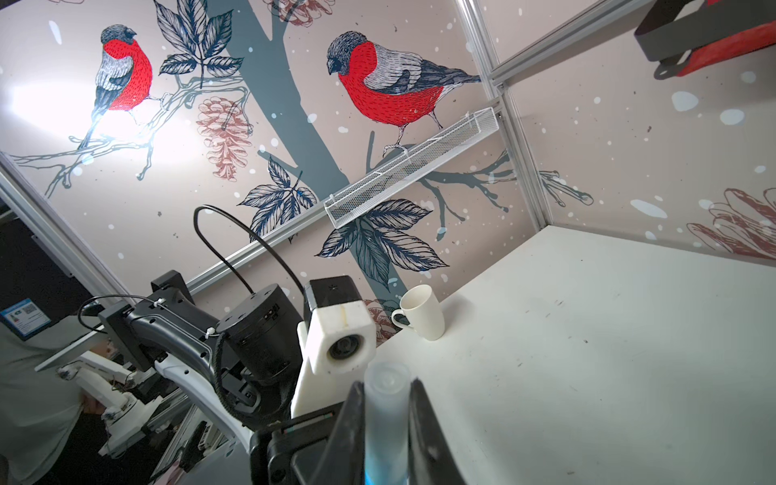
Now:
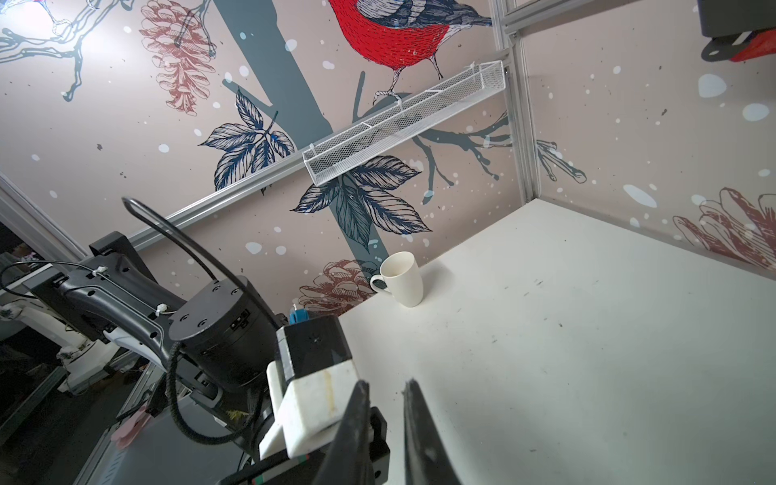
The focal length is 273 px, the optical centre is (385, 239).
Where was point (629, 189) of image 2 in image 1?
[636, 204]
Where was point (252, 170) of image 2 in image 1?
[281, 222]
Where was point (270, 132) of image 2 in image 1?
[296, 189]
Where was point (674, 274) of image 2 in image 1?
[698, 278]
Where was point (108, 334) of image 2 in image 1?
[159, 364]
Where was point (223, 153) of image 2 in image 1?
[257, 210]
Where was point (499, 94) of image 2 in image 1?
[495, 135]
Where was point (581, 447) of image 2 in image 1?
[622, 465]
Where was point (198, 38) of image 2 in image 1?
[239, 121]
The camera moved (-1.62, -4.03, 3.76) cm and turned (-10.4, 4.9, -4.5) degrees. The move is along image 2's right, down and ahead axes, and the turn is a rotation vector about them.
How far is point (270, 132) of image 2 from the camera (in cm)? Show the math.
In image 1: (296, 189)
Lens distortion: small
With the camera's turn undone = (296, 189) rotated by (10.4, -4.9, 4.5) degrees = (270, 124)
Parallax in y = 124 - 132 = -8 px, too small to triangulate
Estimated depth ≈ 57.9 cm
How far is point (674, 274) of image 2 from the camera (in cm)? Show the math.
In image 1: (698, 278)
Lens distortion: small
With the camera's turn undone = (698, 278) rotated by (10.4, -4.9, 4.5) degrees = (643, 248)
Parallax in x = 643 - 674 = -31 px
Pixels from centre = 643 - 385 = 258 px
Depth = (focal length · move right - pixels from centre · move ahead) / parallax = (273 · (-1.62) - 258 · 3.76) / (-31) = (-442.26 - 970.08) / (-31) = -1412.34 / (-31) = 45.6 cm
